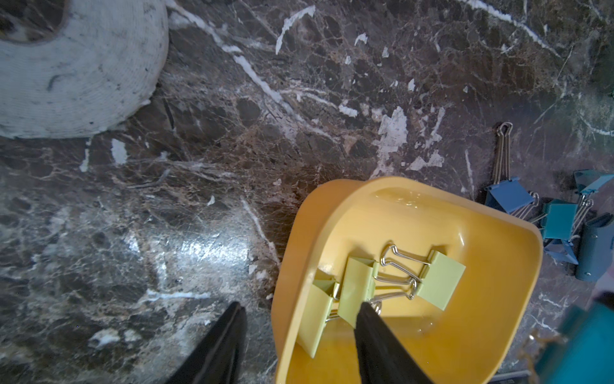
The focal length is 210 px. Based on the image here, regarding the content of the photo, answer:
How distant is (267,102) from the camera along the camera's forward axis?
15.2 cm

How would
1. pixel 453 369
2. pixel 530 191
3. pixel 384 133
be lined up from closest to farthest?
pixel 384 133 < pixel 453 369 < pixel 530 191

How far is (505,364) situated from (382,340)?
19.45 inches

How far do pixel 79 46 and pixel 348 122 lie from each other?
16.5cm

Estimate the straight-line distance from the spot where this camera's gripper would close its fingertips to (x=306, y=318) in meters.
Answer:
0.096

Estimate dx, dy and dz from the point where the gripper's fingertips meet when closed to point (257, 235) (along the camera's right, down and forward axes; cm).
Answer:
(-3.4, -1.8, 7.2)

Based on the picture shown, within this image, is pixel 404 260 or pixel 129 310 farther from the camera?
pixel 404 260

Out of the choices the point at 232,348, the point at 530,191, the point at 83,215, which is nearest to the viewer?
the point at 232,348

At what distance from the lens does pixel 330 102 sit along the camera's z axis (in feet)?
0.552

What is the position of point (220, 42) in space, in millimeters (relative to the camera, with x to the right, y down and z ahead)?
(-51, -87, 135)

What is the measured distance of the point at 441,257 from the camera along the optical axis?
23.0 centimetres

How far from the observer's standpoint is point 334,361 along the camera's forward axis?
18.8cm

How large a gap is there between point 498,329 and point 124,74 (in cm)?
35.1

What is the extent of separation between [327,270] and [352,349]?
0.081m

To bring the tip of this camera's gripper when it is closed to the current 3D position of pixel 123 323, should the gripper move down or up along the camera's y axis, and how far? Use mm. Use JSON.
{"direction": "down", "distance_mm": 34}

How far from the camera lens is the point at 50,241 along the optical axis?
0.124 m

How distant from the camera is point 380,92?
183mm

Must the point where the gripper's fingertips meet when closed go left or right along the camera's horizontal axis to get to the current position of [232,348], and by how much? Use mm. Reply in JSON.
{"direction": "left", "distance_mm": 26}

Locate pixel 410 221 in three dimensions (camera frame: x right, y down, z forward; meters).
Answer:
(0.109, 0.029, 0.216)

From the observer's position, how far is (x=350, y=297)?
0.195 meters

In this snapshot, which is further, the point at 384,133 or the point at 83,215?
the point at 384,133

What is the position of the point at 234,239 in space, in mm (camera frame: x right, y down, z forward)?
(-51, 34, 162)

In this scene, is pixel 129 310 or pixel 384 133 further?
pixel 384 133

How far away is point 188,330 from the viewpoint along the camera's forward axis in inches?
6.39

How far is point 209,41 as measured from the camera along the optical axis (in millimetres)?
133

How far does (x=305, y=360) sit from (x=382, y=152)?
0.177m

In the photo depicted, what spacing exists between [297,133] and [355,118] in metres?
0.052
